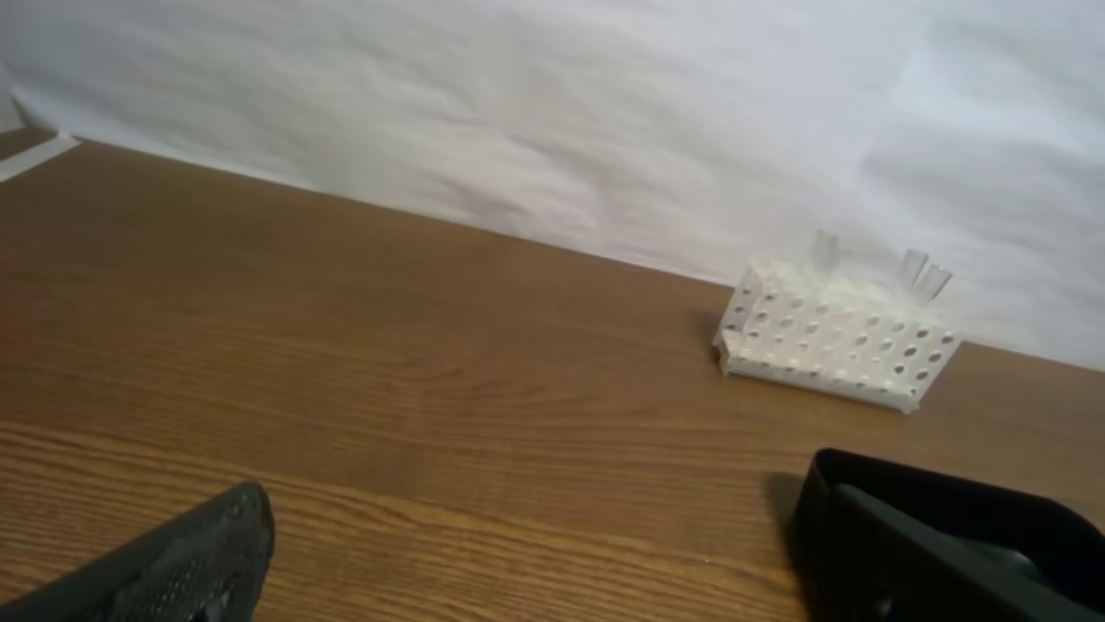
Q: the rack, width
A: approx. 9.9 cm
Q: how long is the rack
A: approx. 18.4 cm
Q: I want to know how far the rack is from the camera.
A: approx. 45.6 cm
